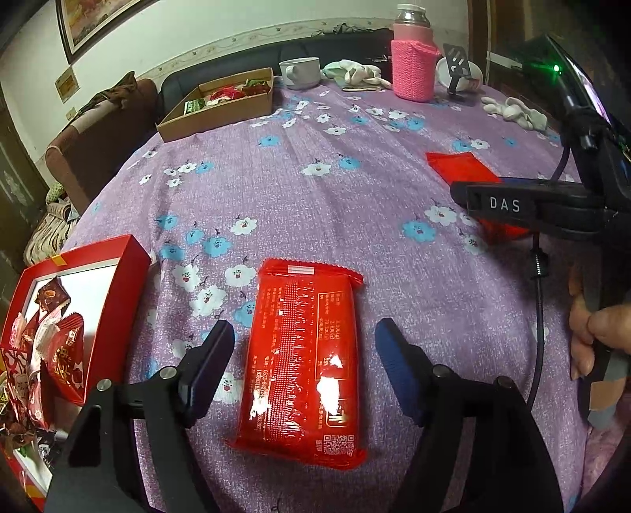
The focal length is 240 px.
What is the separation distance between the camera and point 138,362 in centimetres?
11.4

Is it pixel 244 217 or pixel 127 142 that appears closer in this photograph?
pixel 244 217

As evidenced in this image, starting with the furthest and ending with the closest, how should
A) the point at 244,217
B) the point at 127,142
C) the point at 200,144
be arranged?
the point at 127,142
the point at 200,144
the point at 244,217

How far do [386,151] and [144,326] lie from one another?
0.846 feet

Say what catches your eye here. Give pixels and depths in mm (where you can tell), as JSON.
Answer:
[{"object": "red gift box", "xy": [62, 316]}, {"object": "red snack packet", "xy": [306, 362], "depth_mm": 102}]

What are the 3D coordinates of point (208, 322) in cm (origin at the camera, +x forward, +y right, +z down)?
(13.4, -5.7, 3.8)

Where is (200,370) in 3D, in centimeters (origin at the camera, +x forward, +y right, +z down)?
(7.3, -3.6, 3.9)

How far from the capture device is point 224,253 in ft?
0.544

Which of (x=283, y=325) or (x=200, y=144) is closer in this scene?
(x=283, y=325)

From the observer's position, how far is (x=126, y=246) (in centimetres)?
13.5

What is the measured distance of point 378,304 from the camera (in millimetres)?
128

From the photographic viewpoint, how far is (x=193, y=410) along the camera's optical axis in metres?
0.061

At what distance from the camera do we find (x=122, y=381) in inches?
4.12

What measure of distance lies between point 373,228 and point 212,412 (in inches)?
5.95

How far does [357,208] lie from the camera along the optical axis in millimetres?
177

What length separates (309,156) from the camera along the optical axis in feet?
0.747

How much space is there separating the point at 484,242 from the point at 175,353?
0.707 ft

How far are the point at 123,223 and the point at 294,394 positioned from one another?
24.1 cm
